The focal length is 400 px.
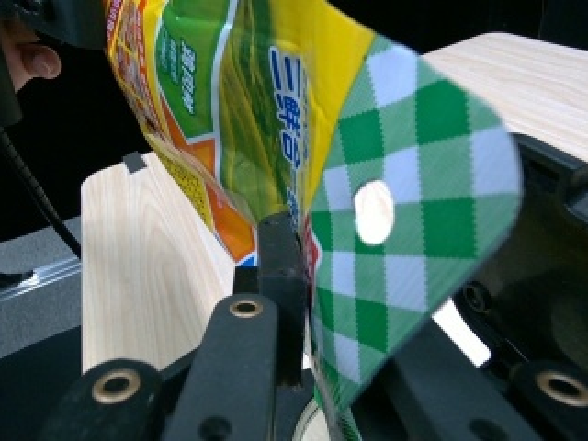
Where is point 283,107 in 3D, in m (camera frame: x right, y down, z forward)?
(-0.002, -0.023, 0.082)

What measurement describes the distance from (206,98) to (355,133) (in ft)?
0.20

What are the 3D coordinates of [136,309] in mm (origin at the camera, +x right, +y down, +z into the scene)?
(-117, 66, 288)

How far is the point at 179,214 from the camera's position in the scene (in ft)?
1.21

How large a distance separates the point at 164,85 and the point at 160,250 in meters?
0.24

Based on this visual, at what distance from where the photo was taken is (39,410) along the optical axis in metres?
0.31

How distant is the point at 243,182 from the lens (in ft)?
0.38

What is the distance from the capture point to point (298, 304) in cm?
8.0

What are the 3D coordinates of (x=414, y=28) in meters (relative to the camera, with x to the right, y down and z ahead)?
(0.399, -0.644, 1.369)

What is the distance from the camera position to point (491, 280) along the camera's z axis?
0.420ft

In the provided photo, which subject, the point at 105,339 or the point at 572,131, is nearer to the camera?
the point at 105,339

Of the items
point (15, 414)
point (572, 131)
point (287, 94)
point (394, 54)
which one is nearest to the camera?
point (394, 54)

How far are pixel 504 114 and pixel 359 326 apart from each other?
0.42 meters

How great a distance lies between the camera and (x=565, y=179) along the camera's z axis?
0.09 m

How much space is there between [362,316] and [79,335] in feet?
1.34

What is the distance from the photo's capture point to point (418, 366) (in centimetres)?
5.8

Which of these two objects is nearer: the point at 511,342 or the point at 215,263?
the point at 511,342

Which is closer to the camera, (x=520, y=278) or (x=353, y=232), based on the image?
(x=353, y=232)

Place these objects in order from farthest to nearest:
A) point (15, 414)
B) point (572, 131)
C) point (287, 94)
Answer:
point (572, 131)
point (15, 414)
point (287, 94)

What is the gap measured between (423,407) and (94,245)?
0.36m

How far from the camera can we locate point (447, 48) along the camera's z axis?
0.56m

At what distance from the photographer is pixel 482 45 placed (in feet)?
1.81

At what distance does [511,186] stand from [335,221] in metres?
0.03
